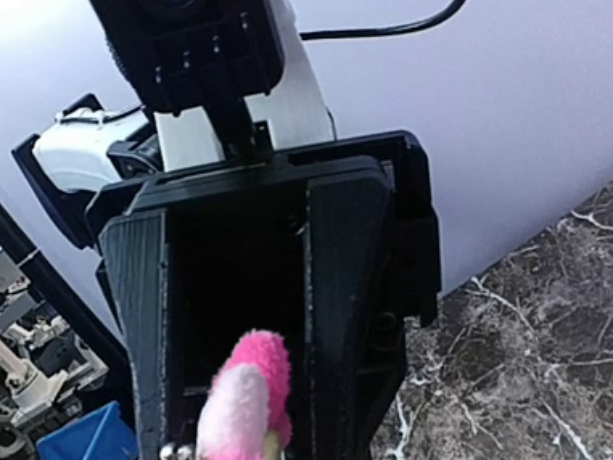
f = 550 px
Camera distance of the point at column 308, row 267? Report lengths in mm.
122 mm.
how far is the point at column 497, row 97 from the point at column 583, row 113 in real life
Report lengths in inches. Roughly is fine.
5 in.
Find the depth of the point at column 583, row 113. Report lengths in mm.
681 mm.
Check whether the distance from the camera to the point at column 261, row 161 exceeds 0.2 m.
No.
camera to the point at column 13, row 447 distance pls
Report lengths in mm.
2154 mm.
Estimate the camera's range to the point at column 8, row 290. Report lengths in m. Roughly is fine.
0.87 m.
